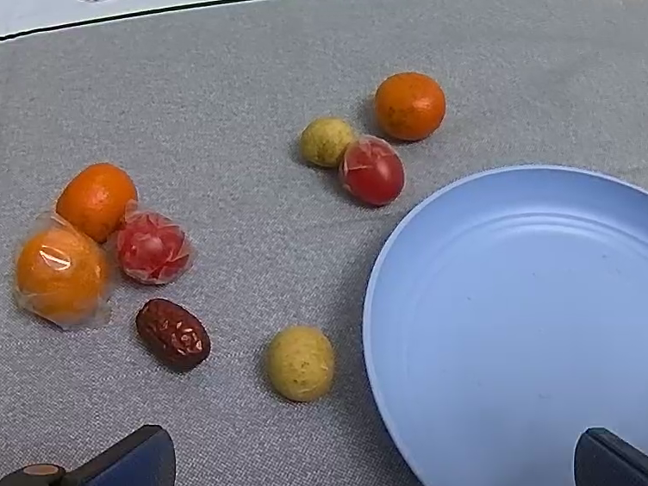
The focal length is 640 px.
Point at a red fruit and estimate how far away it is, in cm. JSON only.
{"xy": [370, 168], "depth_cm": 30.3}
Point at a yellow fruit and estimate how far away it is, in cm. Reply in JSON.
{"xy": [299, 358], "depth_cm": 23.5}
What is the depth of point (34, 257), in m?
0.227
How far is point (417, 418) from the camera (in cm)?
23.7
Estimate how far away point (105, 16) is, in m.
0.386
